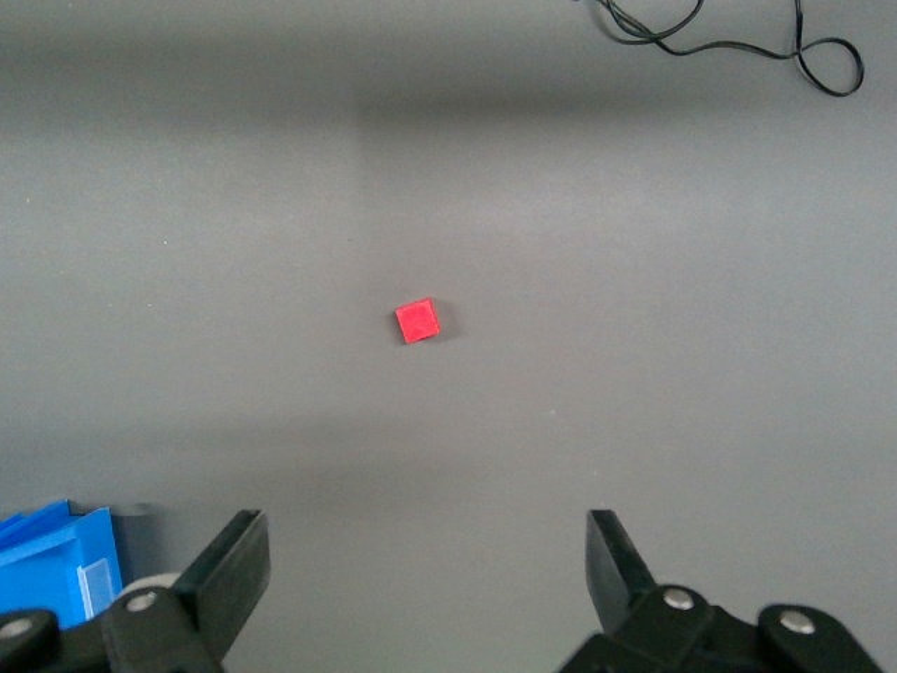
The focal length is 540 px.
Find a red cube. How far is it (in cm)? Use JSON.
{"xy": [419, 320], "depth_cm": 57.3}
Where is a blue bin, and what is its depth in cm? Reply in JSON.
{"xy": [56, 560], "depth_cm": 60.1}
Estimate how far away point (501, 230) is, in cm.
57.8
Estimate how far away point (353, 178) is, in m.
0.570
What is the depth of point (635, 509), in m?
0.620
